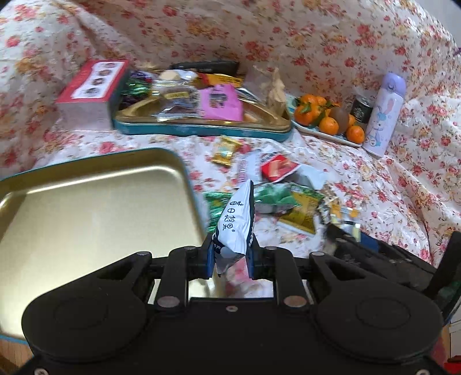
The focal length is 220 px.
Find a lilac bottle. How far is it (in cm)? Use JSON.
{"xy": [389, 100], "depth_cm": 33.9}
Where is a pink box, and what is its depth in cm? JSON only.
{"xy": [87, 104], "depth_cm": 25.2}
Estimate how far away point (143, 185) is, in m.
0.252
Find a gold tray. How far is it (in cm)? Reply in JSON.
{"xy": [71, 219], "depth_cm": 20.2}
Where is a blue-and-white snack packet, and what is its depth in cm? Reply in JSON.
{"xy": [232, 236], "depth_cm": 12.0}
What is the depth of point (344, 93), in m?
0.440
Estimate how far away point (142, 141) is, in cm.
29.4
